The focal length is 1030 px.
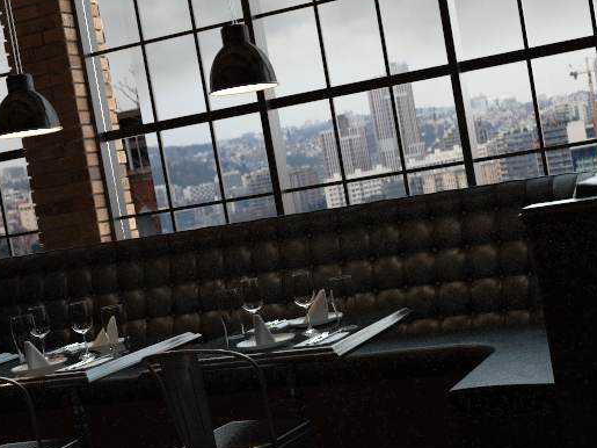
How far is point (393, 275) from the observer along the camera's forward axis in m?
5.42

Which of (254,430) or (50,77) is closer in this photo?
(254,430)

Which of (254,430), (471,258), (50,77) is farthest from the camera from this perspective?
(50,77)

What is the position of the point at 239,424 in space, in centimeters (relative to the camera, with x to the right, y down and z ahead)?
(-23, 80, 416)

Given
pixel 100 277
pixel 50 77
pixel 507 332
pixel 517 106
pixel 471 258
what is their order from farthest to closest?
pixel 50 77 > pixel 100 277 > pixel 517 106 > pixel 471 258 > pixel 507 332

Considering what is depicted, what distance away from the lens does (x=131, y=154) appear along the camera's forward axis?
6.82 metres

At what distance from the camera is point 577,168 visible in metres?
5.56

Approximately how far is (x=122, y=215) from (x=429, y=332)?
2515mm

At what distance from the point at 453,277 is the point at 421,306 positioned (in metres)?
0.23

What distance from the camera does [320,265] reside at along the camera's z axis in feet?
18.5

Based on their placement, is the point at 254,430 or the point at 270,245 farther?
the point at 270,245

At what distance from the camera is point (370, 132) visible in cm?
607

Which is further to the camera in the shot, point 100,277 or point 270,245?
point 100,277

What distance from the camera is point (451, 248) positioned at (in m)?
5.29

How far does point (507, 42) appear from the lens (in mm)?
5656

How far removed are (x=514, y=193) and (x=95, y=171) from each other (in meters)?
2.92

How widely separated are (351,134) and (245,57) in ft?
6.76

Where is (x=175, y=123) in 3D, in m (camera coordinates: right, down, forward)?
(-0.77, -0.64, 6.63)

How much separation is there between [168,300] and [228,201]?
809 millimetres

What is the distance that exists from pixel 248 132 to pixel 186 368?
116 inches

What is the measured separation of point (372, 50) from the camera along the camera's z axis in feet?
19.7

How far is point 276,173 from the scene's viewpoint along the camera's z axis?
628cm

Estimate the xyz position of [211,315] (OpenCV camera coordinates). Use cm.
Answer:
(-48, 51, 591)
